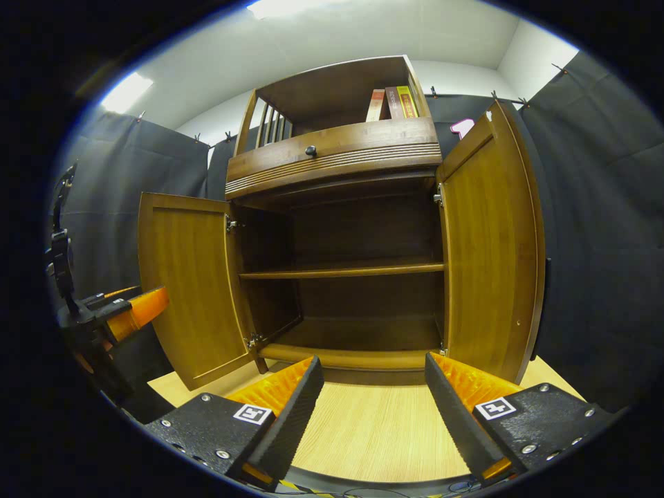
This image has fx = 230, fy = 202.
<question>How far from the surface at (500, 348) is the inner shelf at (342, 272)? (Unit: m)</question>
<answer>Looks like 0.231 metres.</answer>
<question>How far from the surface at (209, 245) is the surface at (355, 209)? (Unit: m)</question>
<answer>Looks like 0.349 metres.</answer>
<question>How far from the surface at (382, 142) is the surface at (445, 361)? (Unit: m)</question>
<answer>Looks like 0.305 metres.</answer>
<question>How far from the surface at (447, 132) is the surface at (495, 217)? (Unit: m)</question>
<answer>Looks like 0.529 metres.</answer>
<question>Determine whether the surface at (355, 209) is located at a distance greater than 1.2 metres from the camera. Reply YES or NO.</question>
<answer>NO</answer>
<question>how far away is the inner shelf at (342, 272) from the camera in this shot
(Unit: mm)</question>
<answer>312 millimetres from the camera.</answer>
